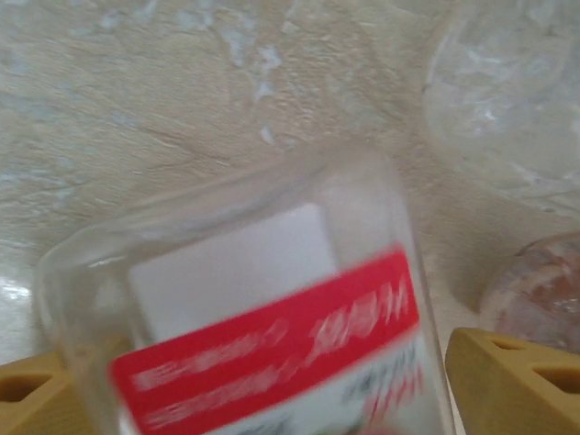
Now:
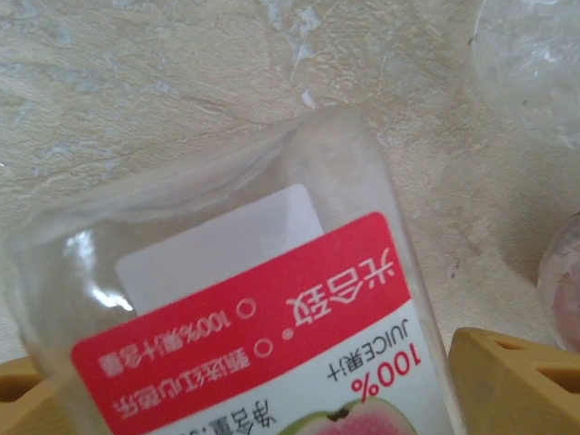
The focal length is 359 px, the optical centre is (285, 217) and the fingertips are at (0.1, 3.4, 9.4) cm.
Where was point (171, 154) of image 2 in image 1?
[126, 185]
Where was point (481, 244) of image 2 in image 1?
[429, 277]
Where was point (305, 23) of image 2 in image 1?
[266, 61]
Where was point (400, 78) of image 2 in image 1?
[358, 118]
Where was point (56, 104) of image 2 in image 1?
[6, 131]
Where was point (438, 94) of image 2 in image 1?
[394, 134]
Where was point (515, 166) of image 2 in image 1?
[464, 204]
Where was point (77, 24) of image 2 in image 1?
[31, 52]
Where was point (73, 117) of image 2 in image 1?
[24, 145]
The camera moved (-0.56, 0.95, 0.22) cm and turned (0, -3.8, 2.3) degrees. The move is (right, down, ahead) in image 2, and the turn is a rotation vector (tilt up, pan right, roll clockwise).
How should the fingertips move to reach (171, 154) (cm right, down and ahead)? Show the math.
In image 1: (126, 185)
Lens distortion: small
Corrected for the turn = (126, 185) rotated by (0, 3.8, -2.3) degrees = (153, 192)
Parallax in y = 192 − 154 = 38 px
Pixels from centre = 192 − 217 = -25 px
Depth = (focal length × move down − pixels from centre × move ahead) / parallax = (359 × 0.95 − (-25) × 0.22) / 38 = (341.05 − (-5.5)) / 38 = 346.55 / 38 = 9.1 cm
Right of the camera = (x − centre x) × depth / focal length = (171 − 285) × 9.1 / 359 = -2.9 cm
Down from the camera = (y − centre y) × depth / focal length = (154 − 217) × 9.1 / 359 = -1.6 cm
From the fingertips = (right, down, depth) − fingertips = (-2.9, -1.6, 9.1) − (0.1, 3.4, 9.4) = (-3.0, -5.0, -0.3) cm
Is that point where the fingertips would close? no
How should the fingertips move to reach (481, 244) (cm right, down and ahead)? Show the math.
In image 1: (429, 277)
Lens distortion: small
Corrected for the turn = (429, 277) rotated by (0, 3.8, -2.3) degrees = (460, 272)
Parallax in y = 272 − 244 = 28 px
Pixels from centre = 272 − 217 = 55 px
Depth = (focal length × move down − pixels from centre × move ahead) / parallax = (359 × 0.95 − 55 × 0.22) / 28 = (341.05 − 12.1) / 28 = 328.95 / 28 = 11.7 cm
Right of the camera = (x − centre x) × depth / focal length = (481 − 285) × 11.7 / 359 = 6.4 cm
Down from the camera = (y − centre y) × depth / focal length = (244 − 217) × 11.7 / 359 = 0.9 cm
From the fingertips = (right, down, depth) − fingertips = (6.4, 0.9, 11.7) − (0.1, 3.4, 9.4) = (6.3, -2.5, 2.3) cm
Is that point where the fingertips would close? no
